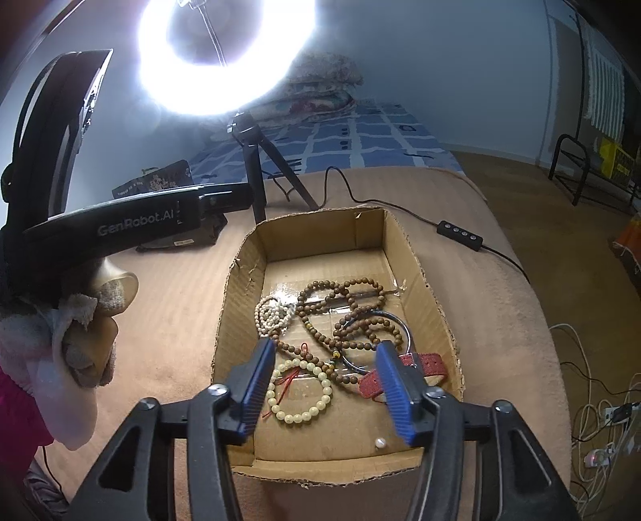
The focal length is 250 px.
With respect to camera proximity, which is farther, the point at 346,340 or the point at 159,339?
the point at 159,339

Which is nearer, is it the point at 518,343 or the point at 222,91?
the point at 518,343

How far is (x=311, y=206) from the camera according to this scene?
1.316 ft

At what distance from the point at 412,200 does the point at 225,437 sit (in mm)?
423

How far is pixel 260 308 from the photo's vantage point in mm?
270

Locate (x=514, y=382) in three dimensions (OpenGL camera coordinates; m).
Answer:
(0.193, -0.104, -0.175)

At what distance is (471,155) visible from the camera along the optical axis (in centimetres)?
129.9

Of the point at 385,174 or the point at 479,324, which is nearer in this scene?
the point at 479,324

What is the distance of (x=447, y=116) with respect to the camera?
3.900ft

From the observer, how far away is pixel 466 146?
1304mm

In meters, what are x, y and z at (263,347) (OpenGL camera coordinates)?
(-0.028, -0.032, -0.110)

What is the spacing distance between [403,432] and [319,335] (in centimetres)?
16.7

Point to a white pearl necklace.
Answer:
(271,315)

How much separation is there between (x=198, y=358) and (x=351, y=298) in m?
0.19

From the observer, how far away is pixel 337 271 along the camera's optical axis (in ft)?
0.97

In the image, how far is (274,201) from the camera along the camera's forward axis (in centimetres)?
45.3

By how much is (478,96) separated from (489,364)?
171.0 centimetres

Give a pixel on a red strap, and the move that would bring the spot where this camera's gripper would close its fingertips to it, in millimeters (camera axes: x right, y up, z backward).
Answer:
[429, 367], offset (71, -23, -19)

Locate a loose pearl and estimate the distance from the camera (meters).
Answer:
[379, 443], 0.165 meters

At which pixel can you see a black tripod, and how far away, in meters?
[257, 160], 0.308 meters

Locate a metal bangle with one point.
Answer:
(403, 327)

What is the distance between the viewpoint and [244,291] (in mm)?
254

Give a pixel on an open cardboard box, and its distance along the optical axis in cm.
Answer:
(412, 262), 22.3 cm
